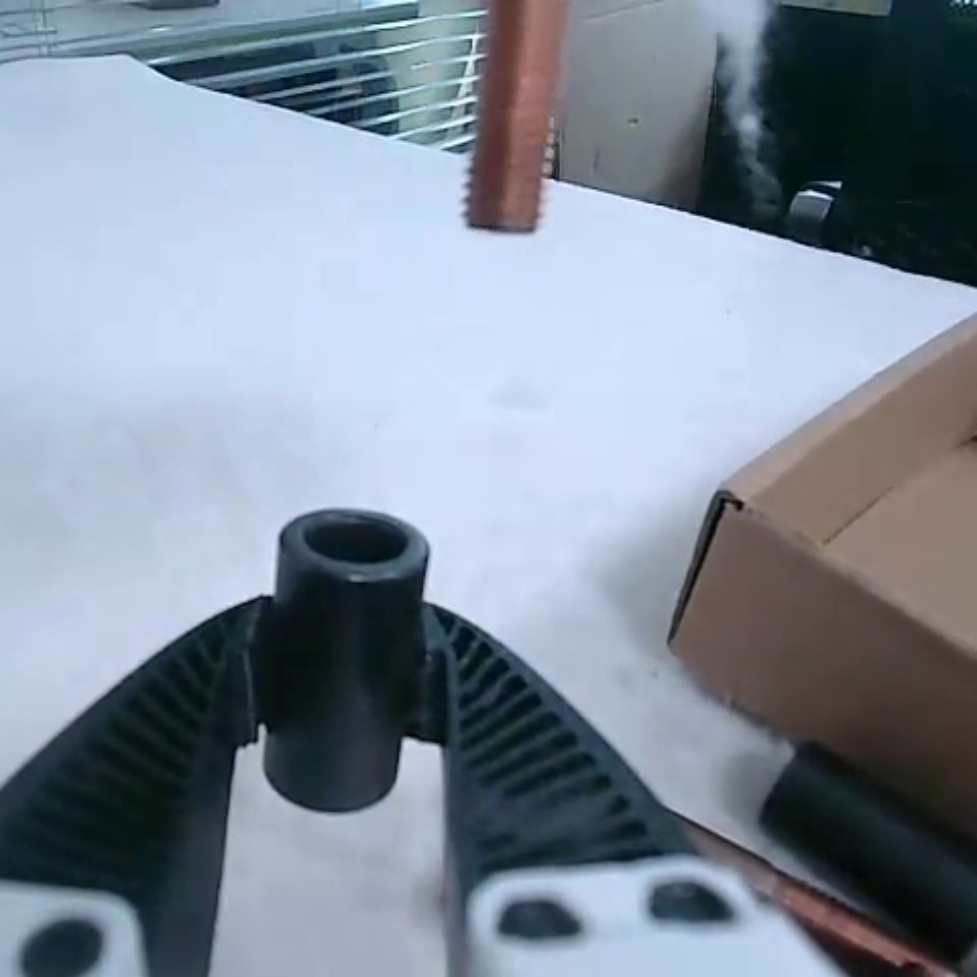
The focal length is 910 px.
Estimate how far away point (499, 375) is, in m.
0.324
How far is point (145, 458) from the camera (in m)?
0.277
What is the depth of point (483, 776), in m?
0.094
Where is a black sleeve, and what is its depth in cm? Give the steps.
Pixel: (345, 656)
Edges: (335, 811), (341, 510)
Span in the image = sqrt((341 - 335)^2 + (811 - 510)^2) = 301 px
Actual span ≈ 4.2 cm
Distance = focal length * actual span / span in the image = 910 * 4.2 / 301 = 12.7 cm
